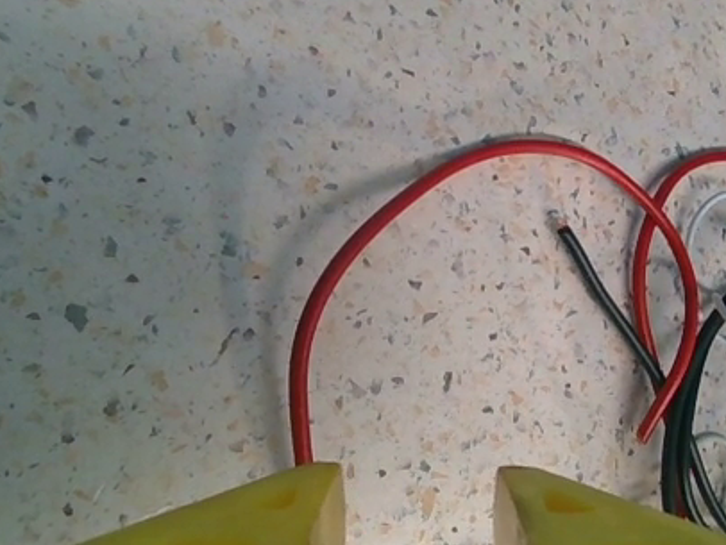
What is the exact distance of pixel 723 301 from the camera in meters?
0.18

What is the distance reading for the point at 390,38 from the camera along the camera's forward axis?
141 mm

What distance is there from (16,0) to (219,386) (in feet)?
0.23

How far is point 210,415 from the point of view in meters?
0.12

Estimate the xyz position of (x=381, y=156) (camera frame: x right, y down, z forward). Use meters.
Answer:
(0.004, -0.023, 0.140)

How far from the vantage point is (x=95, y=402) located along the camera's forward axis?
0.374 feet

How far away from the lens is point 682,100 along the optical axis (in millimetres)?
186

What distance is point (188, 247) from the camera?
121 mm

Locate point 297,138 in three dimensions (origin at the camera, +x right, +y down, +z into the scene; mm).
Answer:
(-12, -25, 131)

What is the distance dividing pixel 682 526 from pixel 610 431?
10.3 centimetres

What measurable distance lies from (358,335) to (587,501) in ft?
0.21

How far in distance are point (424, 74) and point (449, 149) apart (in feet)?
0.06

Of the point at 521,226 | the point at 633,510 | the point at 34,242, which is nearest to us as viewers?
the point at 633,510

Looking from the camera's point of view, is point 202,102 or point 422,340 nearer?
point 202,102

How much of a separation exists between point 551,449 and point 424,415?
0.04 meters

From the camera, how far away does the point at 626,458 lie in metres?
0.17

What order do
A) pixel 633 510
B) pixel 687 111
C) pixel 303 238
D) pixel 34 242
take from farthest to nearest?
1. pixel 687 111
2. pixel 303 238
3. pixel 34 242
4. pixel 633 510

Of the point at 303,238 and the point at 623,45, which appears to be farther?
the point at 623,45

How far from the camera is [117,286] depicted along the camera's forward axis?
0.379ft

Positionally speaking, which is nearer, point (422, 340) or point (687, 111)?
point (422, 340)

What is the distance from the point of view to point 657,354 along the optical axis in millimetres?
178

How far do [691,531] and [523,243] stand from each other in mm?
93

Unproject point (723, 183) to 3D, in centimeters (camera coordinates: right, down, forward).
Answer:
(10.5, -2.6, 19.4)
